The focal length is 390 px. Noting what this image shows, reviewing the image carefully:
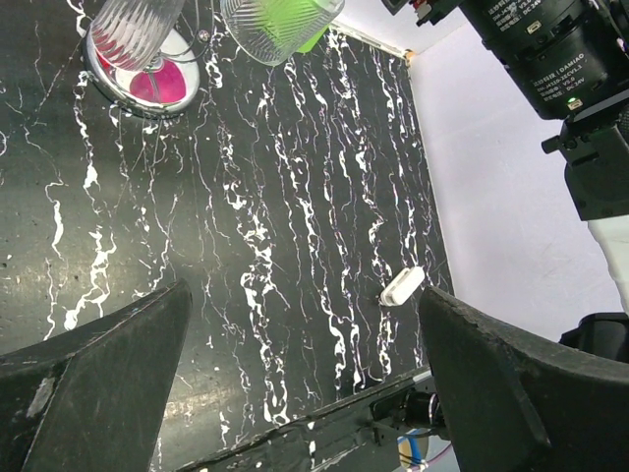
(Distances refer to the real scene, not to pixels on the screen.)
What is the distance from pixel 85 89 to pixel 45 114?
0.058 m

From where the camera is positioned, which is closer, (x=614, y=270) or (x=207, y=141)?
(x=614, y=270)

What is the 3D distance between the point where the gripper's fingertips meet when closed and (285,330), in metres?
0.433

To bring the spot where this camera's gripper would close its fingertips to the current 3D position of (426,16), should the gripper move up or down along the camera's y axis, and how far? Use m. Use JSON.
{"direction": "up", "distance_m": 0.158}

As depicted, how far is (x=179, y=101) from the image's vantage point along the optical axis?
0.514 metres

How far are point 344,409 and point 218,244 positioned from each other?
32.5cm

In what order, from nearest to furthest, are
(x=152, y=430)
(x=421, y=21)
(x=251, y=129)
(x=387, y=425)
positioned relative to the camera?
(x=152, y=430)
(x=421, y=21)
(x=251, y=129)
(x=387, y=425)

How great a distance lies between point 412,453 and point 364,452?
0.124m

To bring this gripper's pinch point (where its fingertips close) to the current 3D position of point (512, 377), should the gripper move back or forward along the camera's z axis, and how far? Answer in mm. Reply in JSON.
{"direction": "back", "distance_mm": 70}

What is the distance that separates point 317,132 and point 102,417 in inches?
25.87

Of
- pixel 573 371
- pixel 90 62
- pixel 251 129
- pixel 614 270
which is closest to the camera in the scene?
pixel 573 371

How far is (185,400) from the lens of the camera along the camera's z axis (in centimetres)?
45.5

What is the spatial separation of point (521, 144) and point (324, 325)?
1.872ft

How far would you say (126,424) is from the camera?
98 mm

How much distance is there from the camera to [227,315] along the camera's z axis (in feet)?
1.682

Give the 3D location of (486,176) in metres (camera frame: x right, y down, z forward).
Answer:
(0.399, -0.139, 0.858)

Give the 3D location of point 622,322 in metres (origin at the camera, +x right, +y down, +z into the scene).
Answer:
(0.330, 0.087, 0.399)

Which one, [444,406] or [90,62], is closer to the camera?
[444,406]

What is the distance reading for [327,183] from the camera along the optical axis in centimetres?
68.5

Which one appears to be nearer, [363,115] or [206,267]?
[206,267]

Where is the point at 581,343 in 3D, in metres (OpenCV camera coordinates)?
(0.294, 0.113, 0.409)

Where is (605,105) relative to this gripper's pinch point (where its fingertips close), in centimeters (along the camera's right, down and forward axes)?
(19.4, -10.4, 9.6)

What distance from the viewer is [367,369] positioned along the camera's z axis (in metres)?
0.651

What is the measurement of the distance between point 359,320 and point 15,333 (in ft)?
1.566

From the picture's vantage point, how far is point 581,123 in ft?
0.839

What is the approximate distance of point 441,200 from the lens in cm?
92.2

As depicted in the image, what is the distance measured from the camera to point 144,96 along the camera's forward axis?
48.4 centimetres
